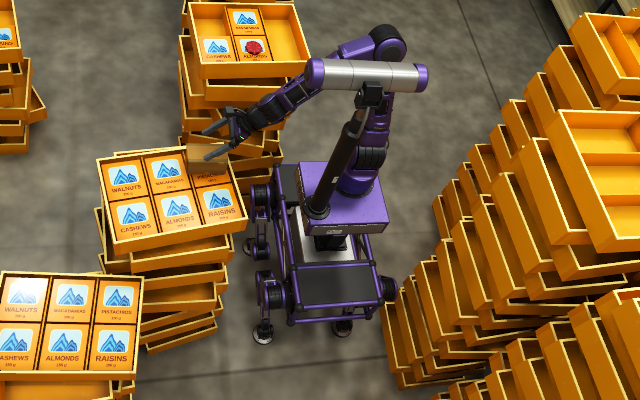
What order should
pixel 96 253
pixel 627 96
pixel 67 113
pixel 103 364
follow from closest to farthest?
pixel 103 364 → pixel 627 96 → pixel 96 253 → pixel 67 113

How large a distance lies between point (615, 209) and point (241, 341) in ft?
5.13

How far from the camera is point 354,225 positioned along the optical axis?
1911mm

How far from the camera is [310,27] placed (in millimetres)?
3604

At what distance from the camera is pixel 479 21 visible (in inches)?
159.22

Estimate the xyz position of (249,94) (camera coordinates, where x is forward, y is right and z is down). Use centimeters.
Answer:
(209.0, -24.5, -36.7)

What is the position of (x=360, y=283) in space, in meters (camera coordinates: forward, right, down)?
(2.175, 0.147, 0.302)

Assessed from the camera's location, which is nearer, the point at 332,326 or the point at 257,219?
the point at 257,219

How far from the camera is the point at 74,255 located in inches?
99.57

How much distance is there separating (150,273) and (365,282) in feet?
2.48

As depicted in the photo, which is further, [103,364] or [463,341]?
[463,341]

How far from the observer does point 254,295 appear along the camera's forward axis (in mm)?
2637

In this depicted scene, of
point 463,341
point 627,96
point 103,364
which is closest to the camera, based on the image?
point 103,364

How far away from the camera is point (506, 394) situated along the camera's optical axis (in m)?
1.87

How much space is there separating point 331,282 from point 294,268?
0.14m

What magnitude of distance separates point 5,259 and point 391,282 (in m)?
1.56

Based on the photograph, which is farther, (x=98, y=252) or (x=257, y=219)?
(x=98, y=252)

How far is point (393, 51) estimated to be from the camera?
5.165ft

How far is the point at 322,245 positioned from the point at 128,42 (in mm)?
1757

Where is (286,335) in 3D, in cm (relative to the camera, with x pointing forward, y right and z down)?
(257.9, -14.4, 58.1)

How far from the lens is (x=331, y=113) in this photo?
10.805ft

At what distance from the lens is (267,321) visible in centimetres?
247.2

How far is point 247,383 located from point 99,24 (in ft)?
6.73
